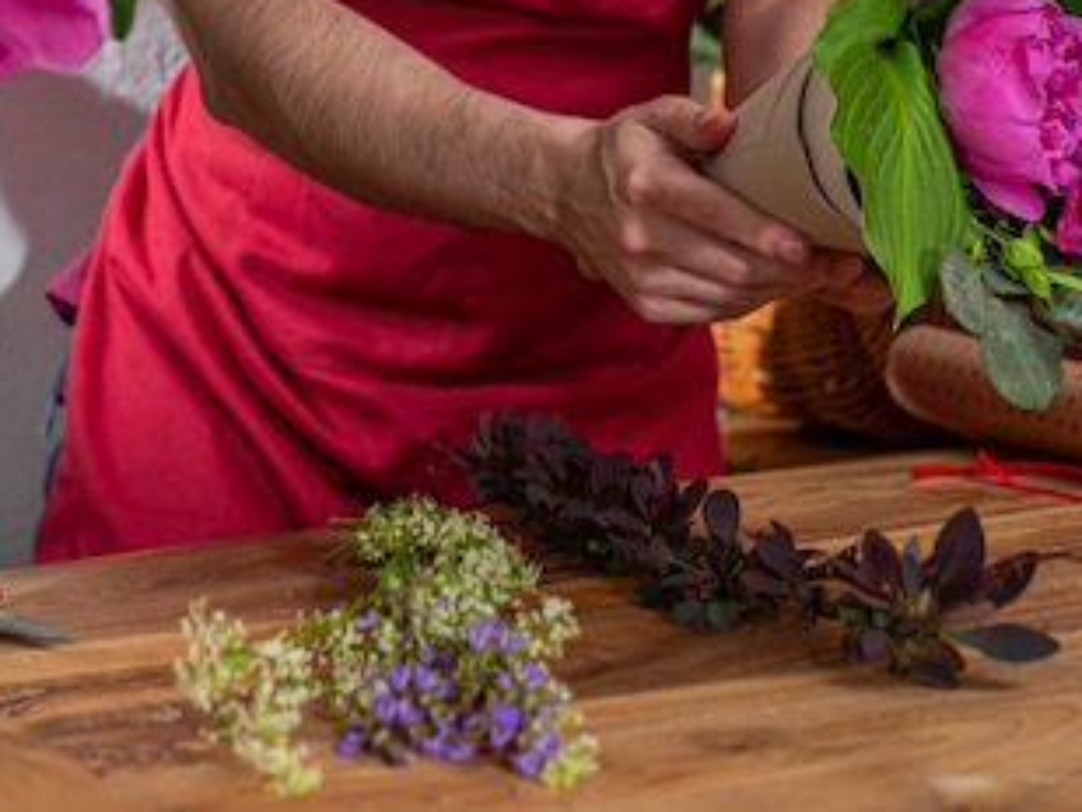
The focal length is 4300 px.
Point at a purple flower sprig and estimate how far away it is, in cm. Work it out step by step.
Position in the image: (754, 568)
Endpoints: (453, 456), (1055, 645)
Size in the image = sqrt((1055 - 453)^2 + (645 - 456)^2) = 631 px
Actual size ≈ 29.4 cm
Distance = focal length * actual size / size in the image = 4300 * 29.4 / 631 = 200.3 cm
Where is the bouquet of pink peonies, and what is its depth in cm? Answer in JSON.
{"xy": [1062, 134], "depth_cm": 191.4}
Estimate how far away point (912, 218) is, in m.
1.90
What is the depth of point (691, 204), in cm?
213.1
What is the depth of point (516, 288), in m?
2.58
